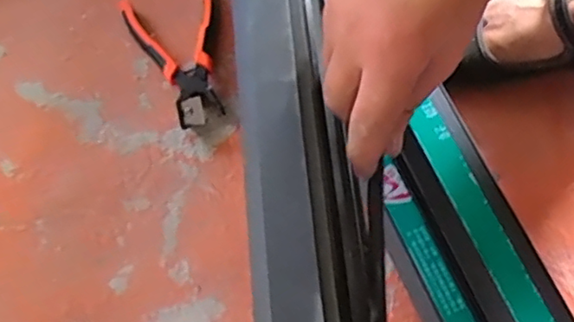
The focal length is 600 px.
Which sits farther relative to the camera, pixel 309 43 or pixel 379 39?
pixel 309 43

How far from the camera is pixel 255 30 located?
1.183 ft

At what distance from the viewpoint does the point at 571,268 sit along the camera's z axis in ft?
1.57

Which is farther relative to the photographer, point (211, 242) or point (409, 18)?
point (211, 242)

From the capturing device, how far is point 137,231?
0.52 meters

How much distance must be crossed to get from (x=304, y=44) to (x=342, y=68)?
5.2 centimetres

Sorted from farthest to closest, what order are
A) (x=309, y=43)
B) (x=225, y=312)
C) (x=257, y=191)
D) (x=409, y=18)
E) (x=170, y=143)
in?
(x=170, y=143) > (x=225, y=312) > (x=309, y=43) > (x=257, y=191) > (x=409, y=18)

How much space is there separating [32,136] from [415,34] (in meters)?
0.40

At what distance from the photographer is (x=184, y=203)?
1.729 feet

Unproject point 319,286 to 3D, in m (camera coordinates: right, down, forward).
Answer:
(0.016, 0.062, 0.293)

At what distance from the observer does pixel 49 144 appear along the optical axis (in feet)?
1.83

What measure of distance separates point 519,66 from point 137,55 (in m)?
0.36

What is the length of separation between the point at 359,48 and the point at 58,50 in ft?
1.32

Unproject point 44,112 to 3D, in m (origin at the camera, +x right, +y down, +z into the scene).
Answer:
(-0.228, -0.046, 0.572)

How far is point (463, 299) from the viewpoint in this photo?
41.4 centimetres

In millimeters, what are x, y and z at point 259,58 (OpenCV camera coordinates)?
(-16, -60, 352)

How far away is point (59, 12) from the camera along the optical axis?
61.5 centimetres

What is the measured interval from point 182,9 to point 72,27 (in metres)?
0.11

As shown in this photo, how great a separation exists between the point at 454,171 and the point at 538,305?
95mm

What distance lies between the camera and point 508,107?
0.54 meters

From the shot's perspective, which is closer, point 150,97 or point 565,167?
point 565,167

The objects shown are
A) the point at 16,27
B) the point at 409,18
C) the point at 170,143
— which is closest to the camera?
the point at 409,18

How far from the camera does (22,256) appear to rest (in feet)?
1.69
